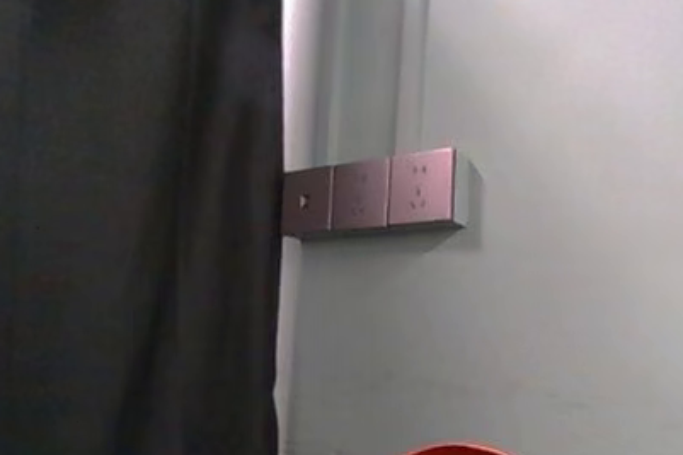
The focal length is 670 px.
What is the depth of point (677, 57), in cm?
68.1
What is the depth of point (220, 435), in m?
0.852
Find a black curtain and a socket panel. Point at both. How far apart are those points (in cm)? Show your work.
Black curtain: pixel (68, 135), depth ≈ 75.8 cm
Socket panel: pixel (375, 196), depth ≈ 81.2 cm
Difference across the image ≈ 35.2 cm
Depth difference = 81.2 − 75.8 = 5.4 cm
Distance = √(difference across the image² + depth difference²) = √(35.2² + 5.4²) = 35.6 cm
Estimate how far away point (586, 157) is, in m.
0.721
